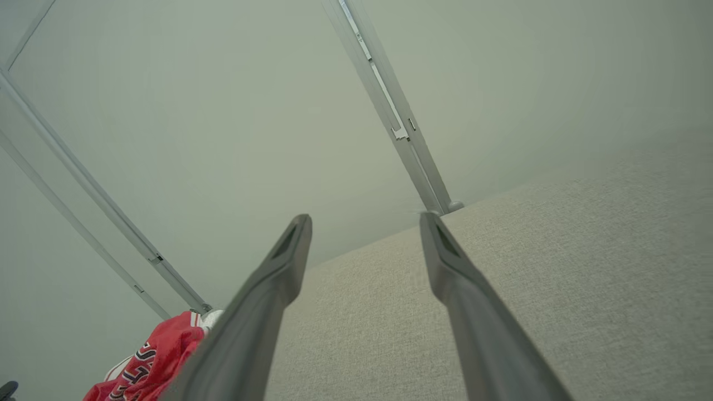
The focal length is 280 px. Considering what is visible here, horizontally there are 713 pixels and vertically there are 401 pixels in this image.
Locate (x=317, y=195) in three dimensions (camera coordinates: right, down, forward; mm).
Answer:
(-118, -10, 828)

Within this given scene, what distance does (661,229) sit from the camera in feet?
0.802

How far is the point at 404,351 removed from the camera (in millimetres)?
271

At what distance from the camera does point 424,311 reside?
302mm

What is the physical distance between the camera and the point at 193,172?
863 millimetres

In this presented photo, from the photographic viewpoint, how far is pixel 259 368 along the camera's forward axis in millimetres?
62

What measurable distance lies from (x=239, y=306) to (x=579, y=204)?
0.399 m

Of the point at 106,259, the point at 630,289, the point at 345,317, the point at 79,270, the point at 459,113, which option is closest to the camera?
the point at 630,289

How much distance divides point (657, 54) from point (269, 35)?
0.879 metres

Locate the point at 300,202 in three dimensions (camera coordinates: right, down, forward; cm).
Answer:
(-17.2, 1.0, 84.5)

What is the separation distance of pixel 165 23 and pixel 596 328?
3.327ft

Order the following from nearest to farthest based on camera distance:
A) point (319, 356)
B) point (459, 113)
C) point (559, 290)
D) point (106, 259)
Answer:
point (559, 290), point (319, 356), point (459, 113), point (106, 259)

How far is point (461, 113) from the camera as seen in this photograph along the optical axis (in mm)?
676

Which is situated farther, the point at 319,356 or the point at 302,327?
the point at 302,327

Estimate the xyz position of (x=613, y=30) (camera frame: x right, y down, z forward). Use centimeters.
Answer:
(54.6, -36.0, 55.5)

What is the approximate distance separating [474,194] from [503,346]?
75.3 centimetres

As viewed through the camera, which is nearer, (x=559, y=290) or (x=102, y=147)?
(x=559, y=290)

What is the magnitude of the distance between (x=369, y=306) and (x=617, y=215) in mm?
297

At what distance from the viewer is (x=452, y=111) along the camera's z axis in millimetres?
678

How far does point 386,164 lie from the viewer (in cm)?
75.4

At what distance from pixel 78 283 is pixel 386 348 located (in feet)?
3.272

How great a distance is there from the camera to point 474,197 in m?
0.756
